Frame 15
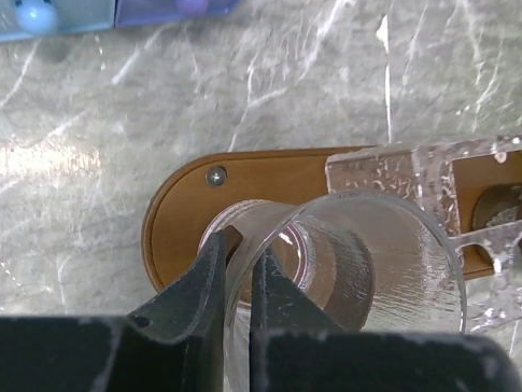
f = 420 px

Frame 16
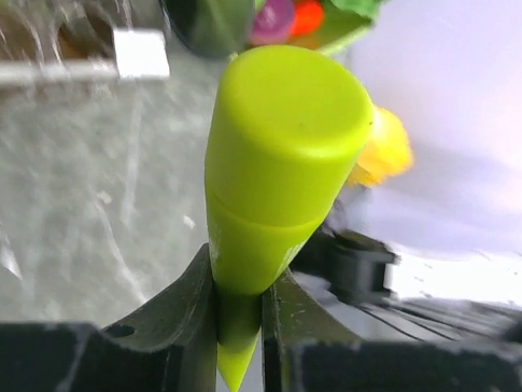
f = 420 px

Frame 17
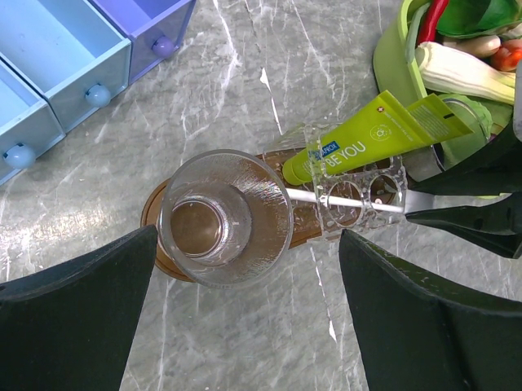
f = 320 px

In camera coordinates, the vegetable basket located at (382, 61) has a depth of 417 mm.
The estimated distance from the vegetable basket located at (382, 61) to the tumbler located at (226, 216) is 315 mm.
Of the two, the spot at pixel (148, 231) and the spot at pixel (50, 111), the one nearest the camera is the spot at pixel (148, 231).
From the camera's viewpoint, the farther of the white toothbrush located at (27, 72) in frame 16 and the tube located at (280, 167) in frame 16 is the white toothbrush.
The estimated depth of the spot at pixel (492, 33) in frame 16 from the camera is 615 mm.
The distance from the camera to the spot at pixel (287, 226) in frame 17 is 204 mm.
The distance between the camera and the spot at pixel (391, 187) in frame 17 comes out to 283 mm.
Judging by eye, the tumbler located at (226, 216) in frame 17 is 254 mm from the camera.
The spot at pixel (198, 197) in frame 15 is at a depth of 234 mm.
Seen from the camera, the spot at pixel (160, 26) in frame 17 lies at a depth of 262 mm.
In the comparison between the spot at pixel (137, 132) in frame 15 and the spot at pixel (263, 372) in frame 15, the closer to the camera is the spot at pixel (263, 372) in frame 15.
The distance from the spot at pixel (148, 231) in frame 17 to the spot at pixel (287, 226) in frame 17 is 91 mm.
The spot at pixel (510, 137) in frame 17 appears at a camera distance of 186 mm.
